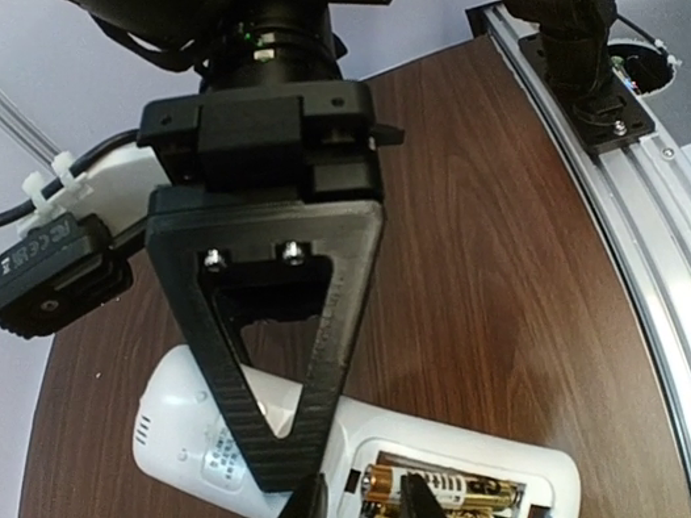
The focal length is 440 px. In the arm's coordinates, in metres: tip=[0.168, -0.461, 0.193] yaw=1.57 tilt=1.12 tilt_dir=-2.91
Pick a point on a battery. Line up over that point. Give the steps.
Battery: at (456, 489)
Going straight down, the gripper lands at: (393, 500)
Error right in the image ≈ 0.016 m
Error up in the image ≈ 0.002 m
Image right, in the arm's axes = (cos(yaw), sin(yaw)) = (cos(1.57), sin(1.57)) = (0.001, 1.000)
Image up, in the arm's axes = (-sin(yaw), cos(yaw)) = (-1.000, 0.001)
Move = error right · image right + error up · image up = 0.016 · (0.001, 1.000) + 0.002 · (-1.000, 0.001) = (-0.002, 0.016) m
Goal = tip + move = (0.168, -0.461) + (-0.002, 0.016) = (0.166, -0.445) m
Length of the move = √((-0.002)² + 0.016²) = 0.016 m
Lined up before moving (within 0.02 m)? 0.016 < 0.02, so yes
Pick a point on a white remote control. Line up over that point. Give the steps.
White remote control: at (509, 496)
Going straight down, the gripper lands at: (393, 500)
Error right in the image ≈ 0.029 m
Error up in the image ≈ -0.001 m
Image right, in the arm's axes = (cos(yaw), sin(yaw)) = (cos(1.57), sin(1.57)) = (0.001, 1.000)
Image up, in the arm's axes = (-sin(yaw), cos(yaw)) = (-1.000, 0.001)
Move = error right · image right + error up · image up = 0.029 · (0.001, 1.000) + (-0.001) · (-1.000, 0.001) = (0.001, 0.029) m
Goal = tip + move = (0.168, -0.461) + (0.001, 0.029) = (0.169, -0.432) m
Length of the move = √(0.001² + 0.029²) = 0.029 m
Lined up before moving (within 0.02 m)? 0.029 ≥ 0.02, so no
